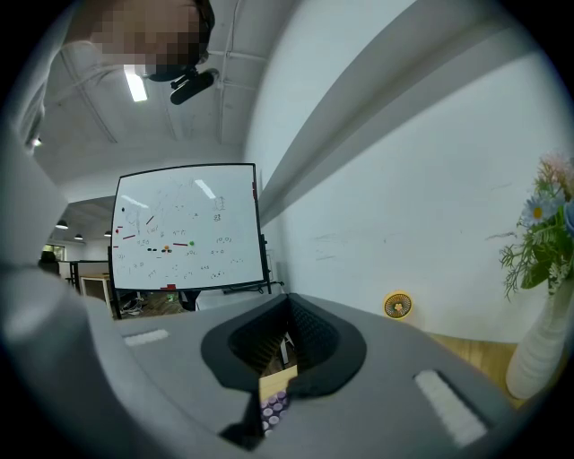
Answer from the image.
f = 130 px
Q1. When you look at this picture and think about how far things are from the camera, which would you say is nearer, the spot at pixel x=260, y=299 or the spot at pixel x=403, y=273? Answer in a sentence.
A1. Measured from the camera, the closer of the spot at pixel x=260, y=299 and the spot at pixel x=403, y=273 is the spot at pixel x=260, y=299.

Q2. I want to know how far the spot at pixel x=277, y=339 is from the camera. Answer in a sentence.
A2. The spot at pixel x=277, y=339 sits 89 millimetres from the camera.

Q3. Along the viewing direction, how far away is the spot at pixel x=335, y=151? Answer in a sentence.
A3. From the viewpoint of this photo, the spot at pixel x=335, y=151 is 505 millimetres away.

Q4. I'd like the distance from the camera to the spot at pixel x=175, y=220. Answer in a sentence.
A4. The distance from the camera to the spot at pixel x=175, y=220 is 733 millimetres.

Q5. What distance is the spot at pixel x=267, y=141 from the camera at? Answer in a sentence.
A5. By my estimate, the spot at pixel x=267, y=141 is 830 millimetres from the camera.

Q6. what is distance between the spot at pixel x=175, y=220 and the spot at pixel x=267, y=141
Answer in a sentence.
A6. Measured point to point, the spot at pixel x=175, y=220 and the spot at pixel x=267, y=141 are 817 millimetres apart.

